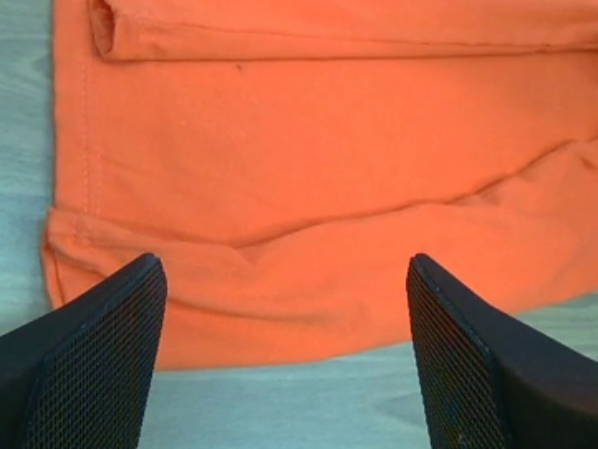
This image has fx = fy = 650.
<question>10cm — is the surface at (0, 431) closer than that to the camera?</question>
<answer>Yes</answer>
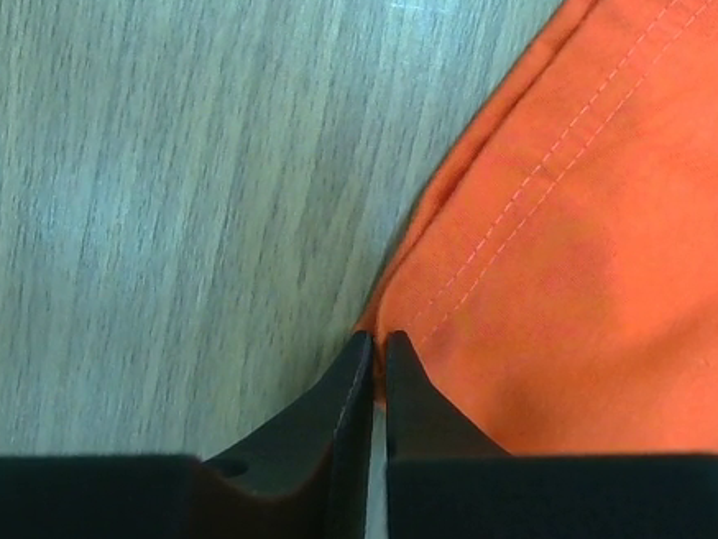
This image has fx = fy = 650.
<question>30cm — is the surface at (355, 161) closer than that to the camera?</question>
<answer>Yes</answer>
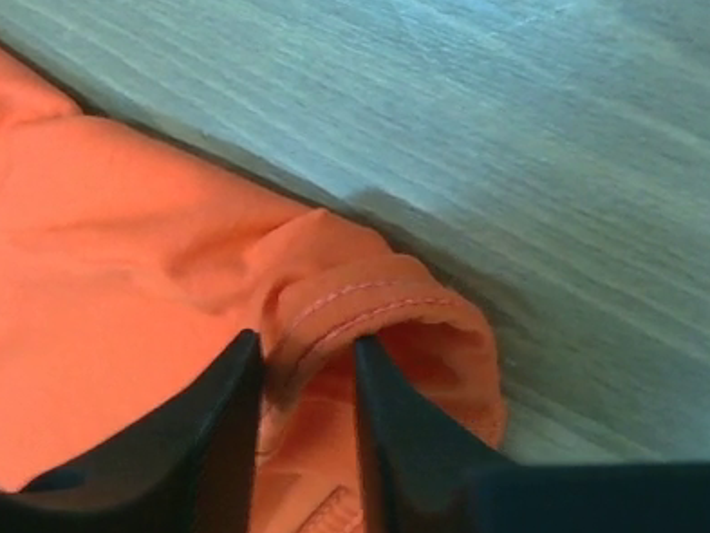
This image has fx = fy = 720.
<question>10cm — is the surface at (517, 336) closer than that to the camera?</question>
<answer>No</answer>
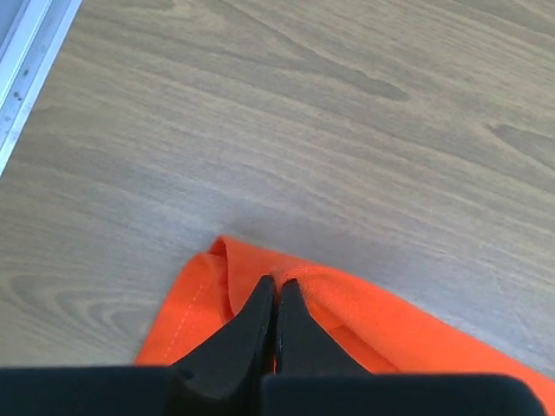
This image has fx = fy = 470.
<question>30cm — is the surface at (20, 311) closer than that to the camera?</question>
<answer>Yes</answer>
